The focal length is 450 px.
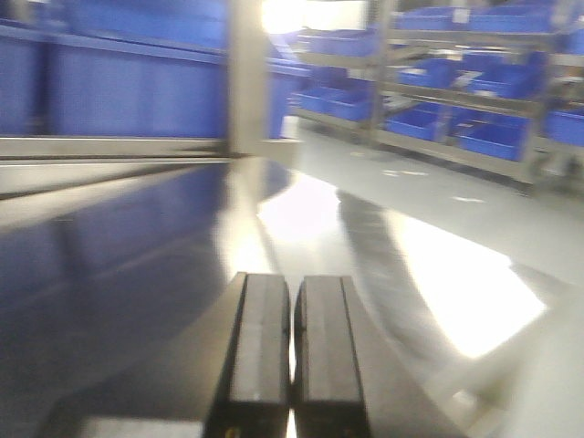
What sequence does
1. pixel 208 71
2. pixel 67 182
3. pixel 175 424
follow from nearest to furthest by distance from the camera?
pixel 175 424, pixel 67 182, pixel 208 71

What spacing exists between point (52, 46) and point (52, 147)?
0.480ft

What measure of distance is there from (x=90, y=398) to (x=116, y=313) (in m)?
0.306

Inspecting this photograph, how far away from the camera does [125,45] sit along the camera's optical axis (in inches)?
30.01

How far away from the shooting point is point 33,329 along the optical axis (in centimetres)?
32.4

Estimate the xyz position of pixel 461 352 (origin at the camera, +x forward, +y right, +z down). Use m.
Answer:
(0.344, 0.136, 0.116)

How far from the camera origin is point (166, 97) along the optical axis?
2.396ft

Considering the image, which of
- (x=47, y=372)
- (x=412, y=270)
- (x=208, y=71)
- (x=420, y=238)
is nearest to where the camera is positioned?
(x=47, y=372)

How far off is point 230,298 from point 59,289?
32.7 centimetres

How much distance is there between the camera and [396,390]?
7.5 cm

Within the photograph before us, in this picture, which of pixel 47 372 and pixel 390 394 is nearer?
pixel 390 394

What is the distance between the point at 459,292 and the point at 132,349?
283 millimetres

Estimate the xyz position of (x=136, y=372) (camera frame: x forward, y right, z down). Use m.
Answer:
(0.072, -0.023, 0.028)

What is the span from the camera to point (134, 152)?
72.4 centimetres

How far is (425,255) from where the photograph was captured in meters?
0.453

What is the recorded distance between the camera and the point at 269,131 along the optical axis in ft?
2.983

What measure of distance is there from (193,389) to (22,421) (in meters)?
0.244

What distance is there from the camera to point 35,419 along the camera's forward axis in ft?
0.834

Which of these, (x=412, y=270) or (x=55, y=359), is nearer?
(x=55, y=359)

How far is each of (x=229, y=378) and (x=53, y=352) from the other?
27.9 centimetres

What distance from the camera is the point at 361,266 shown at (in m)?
0.415

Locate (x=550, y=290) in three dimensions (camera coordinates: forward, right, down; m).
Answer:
(0.414, 0.245, 0.083)

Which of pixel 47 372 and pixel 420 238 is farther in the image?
pixel 420 238
